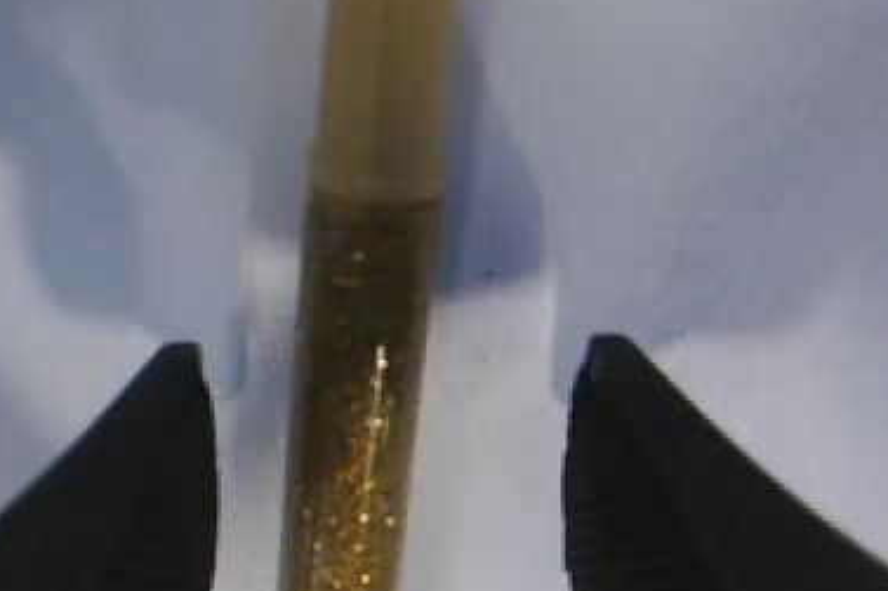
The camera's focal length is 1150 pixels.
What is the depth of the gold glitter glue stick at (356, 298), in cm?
11.8
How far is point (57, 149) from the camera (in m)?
0.128
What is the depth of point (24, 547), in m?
0.080
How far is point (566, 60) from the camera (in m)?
0.121
